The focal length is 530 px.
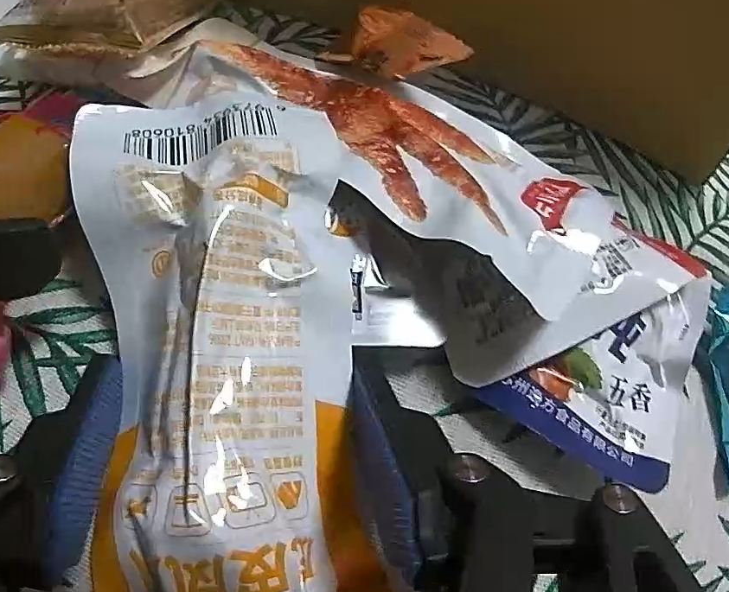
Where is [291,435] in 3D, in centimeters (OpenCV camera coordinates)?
(-1.3, 2.6, 9.7)

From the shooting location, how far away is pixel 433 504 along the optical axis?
0.079 meters

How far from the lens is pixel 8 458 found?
0.227 feet

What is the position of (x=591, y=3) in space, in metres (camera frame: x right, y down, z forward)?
(0.092, -0.101, 0.164)

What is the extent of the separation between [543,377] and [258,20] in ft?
0.614

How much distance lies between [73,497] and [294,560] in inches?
1.56

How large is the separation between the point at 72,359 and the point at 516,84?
0.642ft

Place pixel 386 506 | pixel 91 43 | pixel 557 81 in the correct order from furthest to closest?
pixel 557 81, pixel 91 43, pixel 386 506

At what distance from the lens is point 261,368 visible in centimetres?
9.6

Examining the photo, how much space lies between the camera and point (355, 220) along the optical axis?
12.8 cm

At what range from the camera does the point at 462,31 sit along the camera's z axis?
0.640 ft

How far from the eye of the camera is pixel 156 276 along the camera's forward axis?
10.3 cm

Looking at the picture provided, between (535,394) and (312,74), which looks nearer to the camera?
(535,394)

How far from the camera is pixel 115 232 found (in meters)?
0.104

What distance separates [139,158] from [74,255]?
4.7 centimetres

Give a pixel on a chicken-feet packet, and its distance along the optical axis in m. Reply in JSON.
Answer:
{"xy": [418, 169], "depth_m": 0.136}

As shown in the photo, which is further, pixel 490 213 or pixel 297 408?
pixel 490 213

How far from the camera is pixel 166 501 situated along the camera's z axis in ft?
0.270
